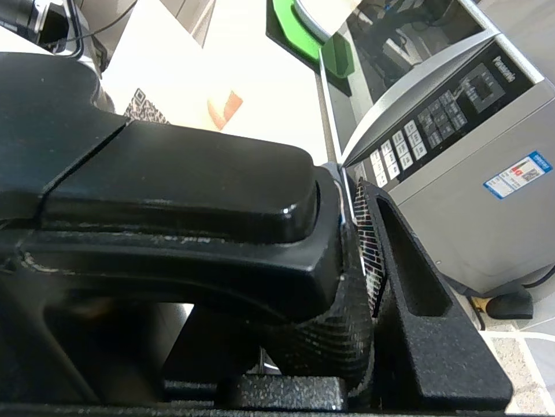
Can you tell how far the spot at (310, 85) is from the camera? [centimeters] Roughly 72.6 centimeters from the viewpoint.
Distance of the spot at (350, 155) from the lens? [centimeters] The spot at (350, 155) sits about 52.8 centimeters away.
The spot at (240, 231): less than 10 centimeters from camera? yes
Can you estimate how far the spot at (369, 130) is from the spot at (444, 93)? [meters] 0.104 meters
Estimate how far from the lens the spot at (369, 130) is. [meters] Estimated at 0.499 meters.
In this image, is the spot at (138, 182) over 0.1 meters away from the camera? no
